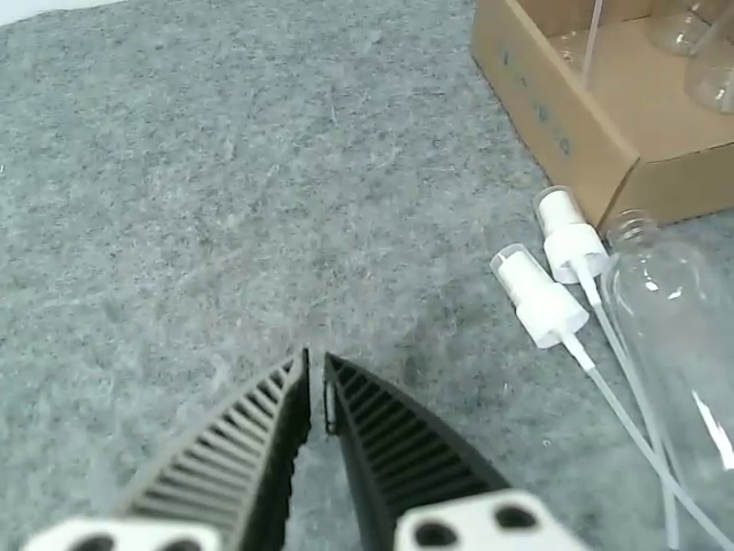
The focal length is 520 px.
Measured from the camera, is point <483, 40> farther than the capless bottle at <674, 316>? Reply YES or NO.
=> YES
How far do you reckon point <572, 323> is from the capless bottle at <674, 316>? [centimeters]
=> Just about 4.2 cm.
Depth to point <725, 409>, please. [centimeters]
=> Maybe 19.8 cm.
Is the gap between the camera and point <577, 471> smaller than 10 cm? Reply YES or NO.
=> NO
